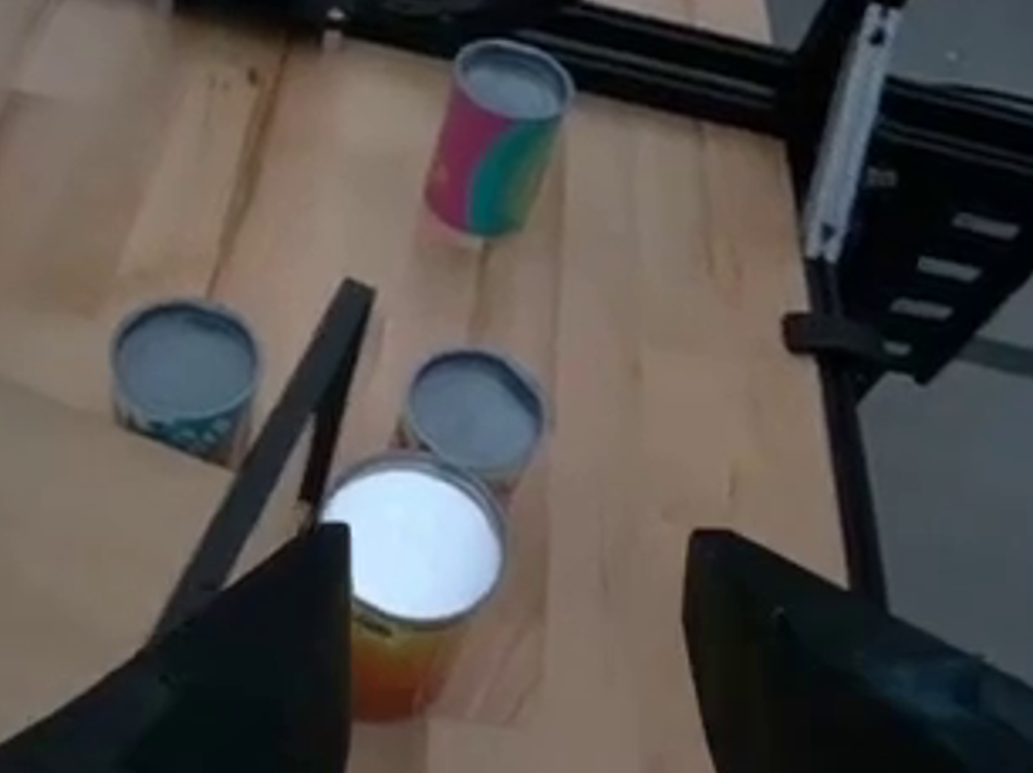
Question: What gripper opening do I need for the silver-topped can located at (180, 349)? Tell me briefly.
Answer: Best guess: 6.1 cm.

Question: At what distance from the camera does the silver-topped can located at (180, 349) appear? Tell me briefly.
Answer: Depth: 47.2 cm.

